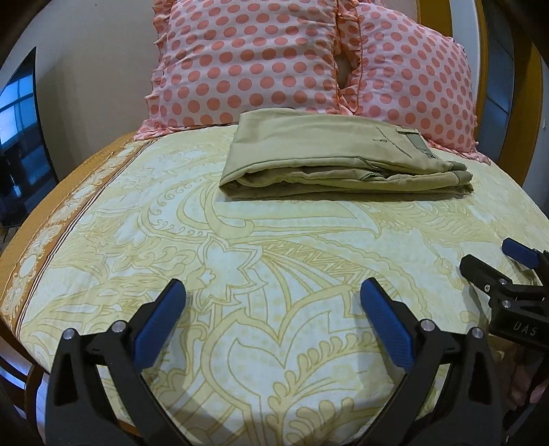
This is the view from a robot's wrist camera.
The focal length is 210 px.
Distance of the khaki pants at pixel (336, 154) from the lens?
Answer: 0.171 m
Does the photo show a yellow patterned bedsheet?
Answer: yes
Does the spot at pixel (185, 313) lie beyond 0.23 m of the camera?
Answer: no
